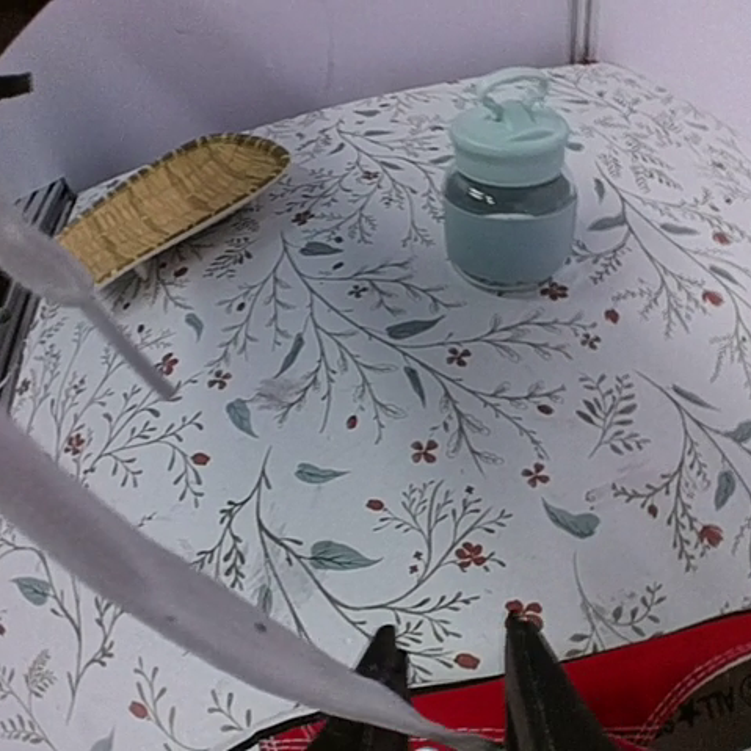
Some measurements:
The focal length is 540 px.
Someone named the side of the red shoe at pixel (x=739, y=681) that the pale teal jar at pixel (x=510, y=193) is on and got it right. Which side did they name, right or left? left
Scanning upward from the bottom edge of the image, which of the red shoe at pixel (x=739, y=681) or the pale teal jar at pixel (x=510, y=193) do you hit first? the red shoe
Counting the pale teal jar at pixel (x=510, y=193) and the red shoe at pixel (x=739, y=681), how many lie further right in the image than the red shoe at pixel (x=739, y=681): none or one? none
